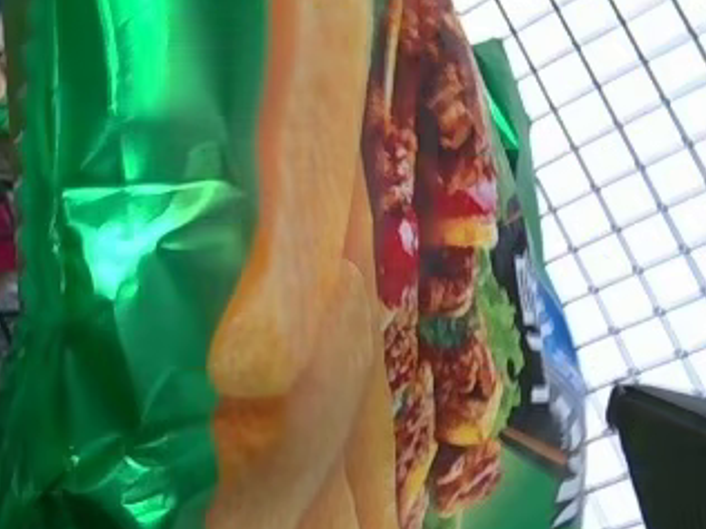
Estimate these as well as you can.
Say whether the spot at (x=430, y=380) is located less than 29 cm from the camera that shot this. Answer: Yes
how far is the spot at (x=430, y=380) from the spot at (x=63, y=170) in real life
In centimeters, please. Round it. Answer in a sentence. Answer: The real-world distance between the spot at (x=63, y=170) and the spot at (x=430, y=380) is approximately 7 cm.
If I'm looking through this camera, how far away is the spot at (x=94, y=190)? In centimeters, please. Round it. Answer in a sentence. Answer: Along the camera's viewing axis, the spot at (x=94, y=190) is 7 cm out.
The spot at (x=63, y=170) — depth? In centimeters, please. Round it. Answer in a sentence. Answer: In camera coordinates, the spot at (x=63, y=170) has a depth of 7 cm.
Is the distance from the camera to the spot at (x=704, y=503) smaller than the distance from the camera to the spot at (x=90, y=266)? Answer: No
